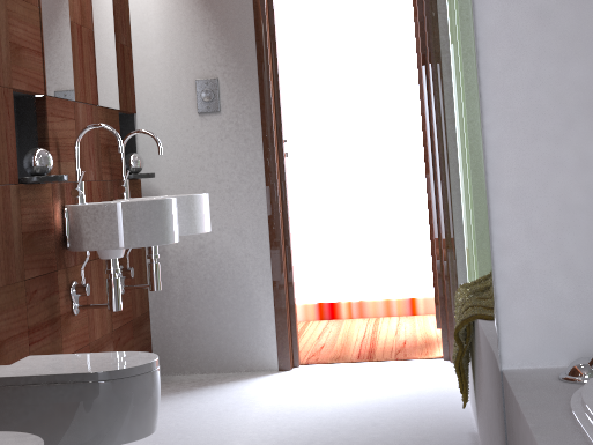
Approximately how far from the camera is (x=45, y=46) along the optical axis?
7.83 ft

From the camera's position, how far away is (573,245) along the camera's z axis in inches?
90.8

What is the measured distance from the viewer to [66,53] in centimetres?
238

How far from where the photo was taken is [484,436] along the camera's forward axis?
91.7 inches

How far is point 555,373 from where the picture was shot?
88.9 inches

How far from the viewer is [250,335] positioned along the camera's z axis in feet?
7.78

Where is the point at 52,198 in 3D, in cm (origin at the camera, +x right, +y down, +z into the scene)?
(-58, -6, 240)

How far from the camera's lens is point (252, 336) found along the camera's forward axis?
237 cm

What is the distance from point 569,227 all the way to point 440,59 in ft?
1.54

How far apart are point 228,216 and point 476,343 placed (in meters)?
0.63

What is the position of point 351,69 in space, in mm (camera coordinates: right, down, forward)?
(126, -347, 2315)

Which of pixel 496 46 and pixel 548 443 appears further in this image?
pixel 496 46

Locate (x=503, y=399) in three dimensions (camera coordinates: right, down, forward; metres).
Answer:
(0.46, 0.39, 2.34)

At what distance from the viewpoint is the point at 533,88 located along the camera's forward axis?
230cm

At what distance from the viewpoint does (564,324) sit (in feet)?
7.60

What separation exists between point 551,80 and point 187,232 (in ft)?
2.94

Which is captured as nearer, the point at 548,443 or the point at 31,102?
the point at 548,443

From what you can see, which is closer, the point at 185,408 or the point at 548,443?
the point at 548,443

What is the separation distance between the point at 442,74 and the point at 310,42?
1.01 feet

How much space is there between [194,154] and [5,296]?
567mm

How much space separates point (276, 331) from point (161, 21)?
0.76 metres
